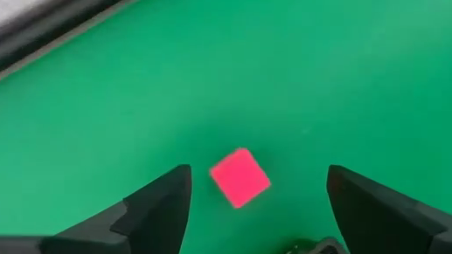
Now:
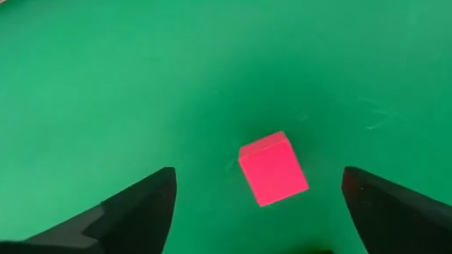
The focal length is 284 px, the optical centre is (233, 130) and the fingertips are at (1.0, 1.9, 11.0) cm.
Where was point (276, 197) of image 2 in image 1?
[248, 197]
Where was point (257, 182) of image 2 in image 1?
[230, 188]
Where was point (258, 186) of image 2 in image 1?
[230, 190]
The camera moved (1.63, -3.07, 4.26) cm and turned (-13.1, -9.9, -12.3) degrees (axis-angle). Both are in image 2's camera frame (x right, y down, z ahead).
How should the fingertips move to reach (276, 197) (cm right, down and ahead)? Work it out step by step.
Match in image 1: (248, 197)
Lens distortion: small
Without the rotation = (248, 197) rotated by (13.1, 9.9, 12.3) degrees = (289, 139)
Parallax in y = 139 - 197 = -58 px
Pixels from centre = 139 - 130 = 9 px
Depth = (focal length * move down - pixels from centre * move ahead) / parallax = (284 * (-3.07) - 9 * 4.26) / (-58) = (-871.88 - 38.34) / (-58) = -910.22 / (-58) = 15.7 cm
Right of the camera = (x - centre x) * depth / focal length = (276 - 233) * 15.7 / 284 = 2.4 cm
Down from the camera = (y - centre y) * depth / focal length = (197 - 130) * 15.7 / 284 = 3.7 cm
Offset = (right, down, depth) - fingertips = (2.4, 3.7, 15.7) - (1.0, 1.9, 11.0) = (1.4, 1.8, 4.7) cm
Between the fingers? no
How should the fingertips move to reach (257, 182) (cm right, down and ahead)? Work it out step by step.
Match in image 1: (230, 188)
Lens distortion: small
Without the rotation = (230, 188) rotated by (13.1, 9.9, 12.3) degrees = (274, 126)
Parallax in y = 126 - 182 = -56 px
Pixels from centre = 126 - 130 = -4 px
Depth = (focal length * move down - pixels from centre * move ahead) / parallax = (284 * (-3.07) - (-4) * 4.26) / (-56) = (-871.88 - (-17.04)) / (-56) = -854.84 / (-56) = 15.3 cm
Right of the camera = (x - centre x) * depth / focal length = (257 - 233) * 15.3 / 284 = 1.3 cm
Down from the camera = (y - centre y) * depth / focal length = (182 - 130) * 15.3 / 284 = 2.8 cm
Offset = (right, down, depth) - fingertips = (1.3, 2.8, 15.3) - (1.0, 1.9, 11.0) = (0.3, 0.9, 4.3) cm
Between the fingers? no
